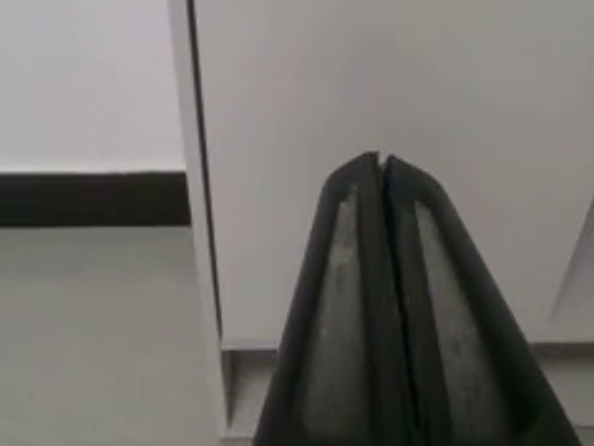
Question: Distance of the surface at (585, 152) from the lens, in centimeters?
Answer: Approximately 40.4 cm

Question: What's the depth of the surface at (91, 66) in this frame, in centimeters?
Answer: Approximately 60.2 cm

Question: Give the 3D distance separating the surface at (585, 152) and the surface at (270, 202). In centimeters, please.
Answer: Approximately 15.9 cm

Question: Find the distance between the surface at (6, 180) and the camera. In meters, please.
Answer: Approximately 0.656 m

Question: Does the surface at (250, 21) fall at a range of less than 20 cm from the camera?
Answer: No

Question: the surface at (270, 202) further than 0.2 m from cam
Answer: Yes

